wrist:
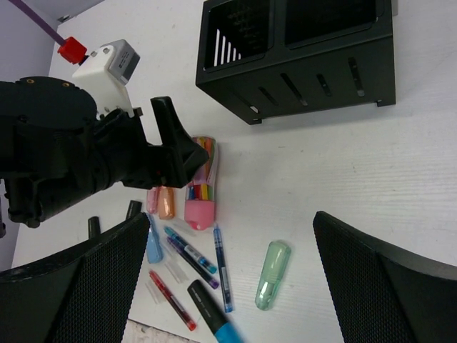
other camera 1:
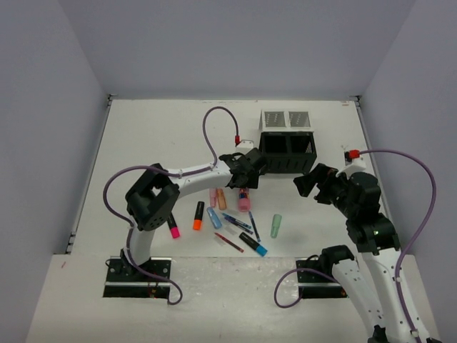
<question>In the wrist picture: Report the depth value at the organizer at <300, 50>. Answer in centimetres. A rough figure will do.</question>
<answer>About 25 centimetres.</answer>
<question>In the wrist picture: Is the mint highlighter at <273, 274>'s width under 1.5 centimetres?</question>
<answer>Nope.</answer>
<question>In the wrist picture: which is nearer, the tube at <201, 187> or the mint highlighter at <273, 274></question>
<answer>The mint highlighter.</answer>
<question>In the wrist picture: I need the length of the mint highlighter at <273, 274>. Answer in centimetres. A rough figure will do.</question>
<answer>About 9 centimetres.</answer>
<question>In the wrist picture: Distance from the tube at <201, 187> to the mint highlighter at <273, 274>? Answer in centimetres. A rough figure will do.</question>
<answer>About 15 centimetres.</answer>
